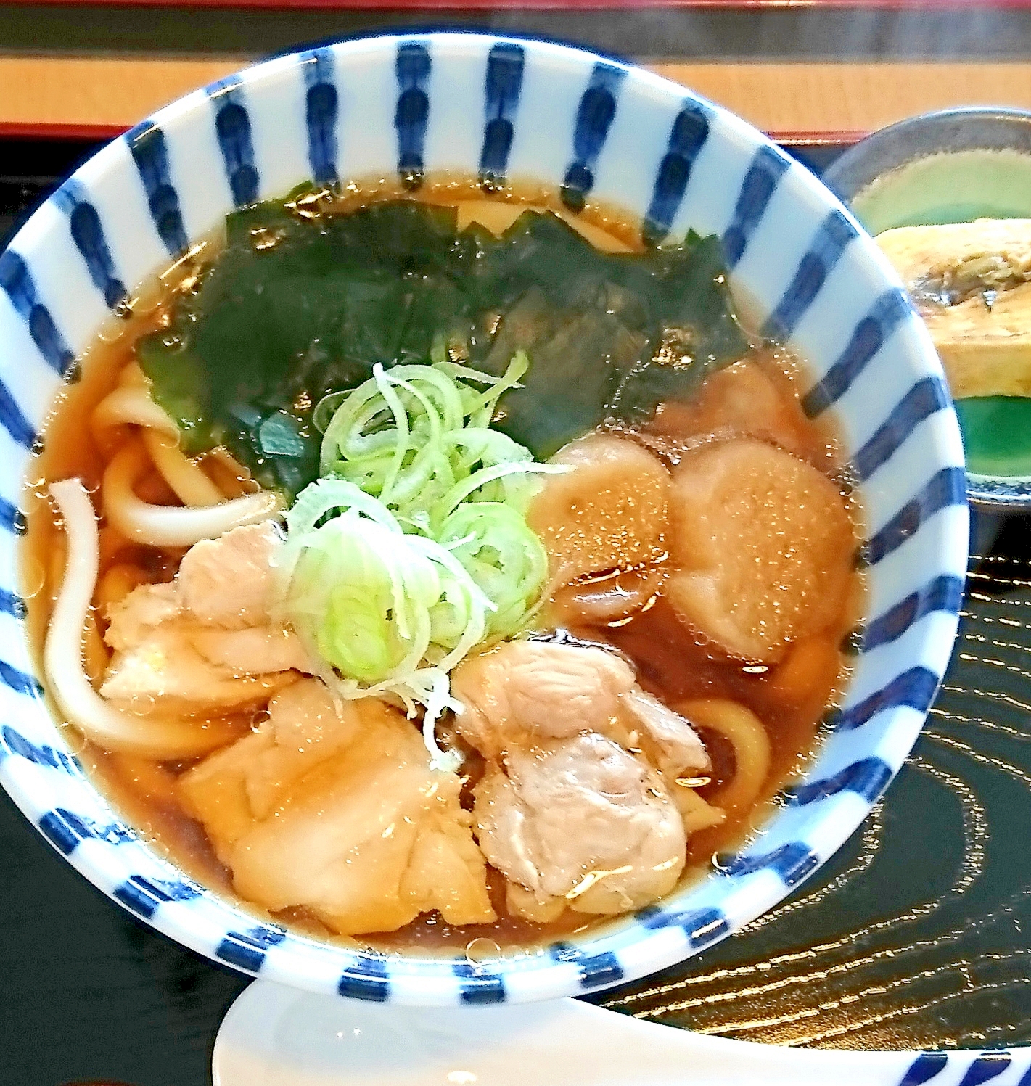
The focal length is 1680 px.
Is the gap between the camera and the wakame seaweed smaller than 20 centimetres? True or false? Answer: False.
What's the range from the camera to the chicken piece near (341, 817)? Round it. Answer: 31 centimetres.
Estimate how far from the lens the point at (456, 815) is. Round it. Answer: 31 centimetres.
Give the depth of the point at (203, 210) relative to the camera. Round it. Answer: 34 centimetres.
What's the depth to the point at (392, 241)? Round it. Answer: 36 centimetres.
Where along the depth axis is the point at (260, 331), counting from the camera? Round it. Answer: 35 centimetres.
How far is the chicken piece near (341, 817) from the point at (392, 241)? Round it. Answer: 13 centimetres.
